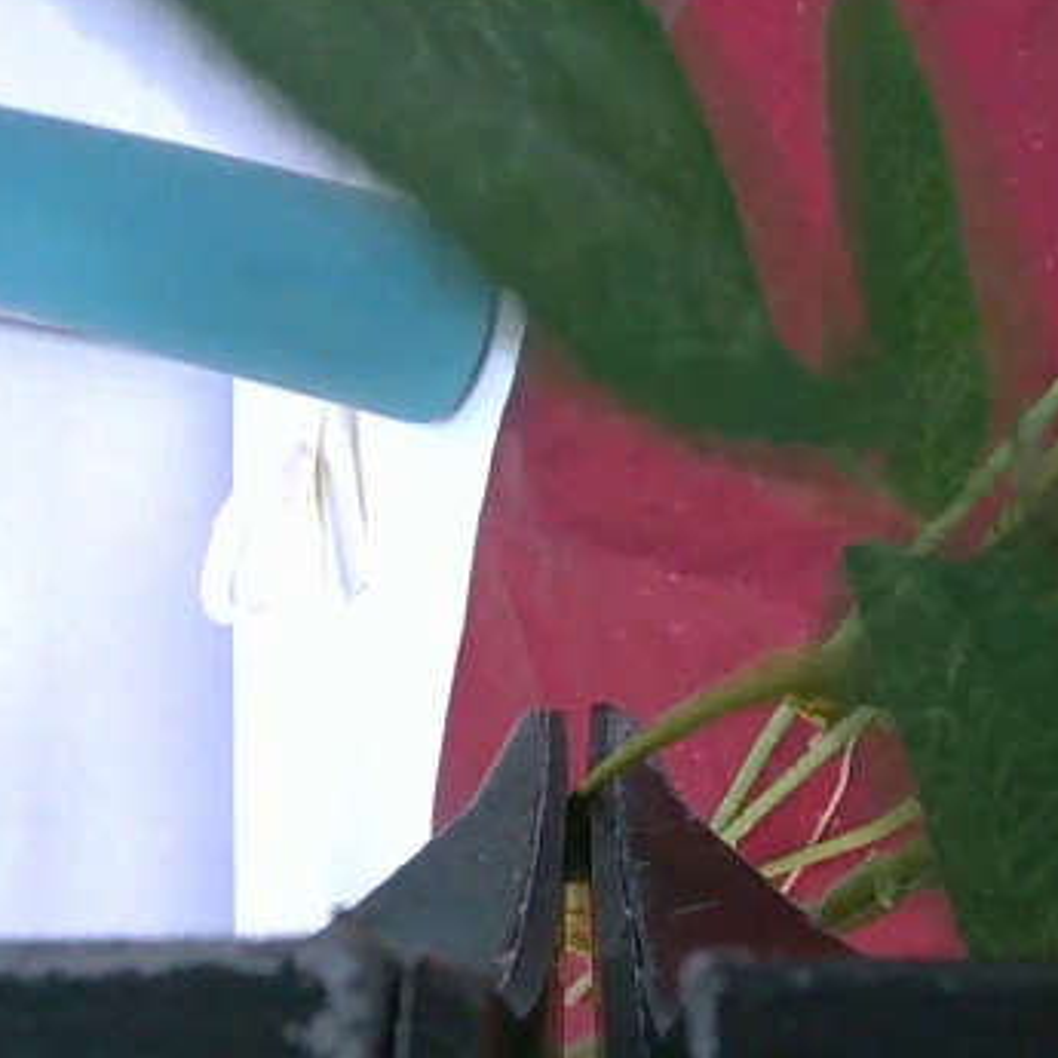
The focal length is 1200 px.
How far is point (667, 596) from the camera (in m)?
0.396
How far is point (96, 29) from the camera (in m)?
0.630
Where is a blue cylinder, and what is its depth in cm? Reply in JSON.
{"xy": [164, 249], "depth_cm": 45.8}
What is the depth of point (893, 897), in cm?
30.7
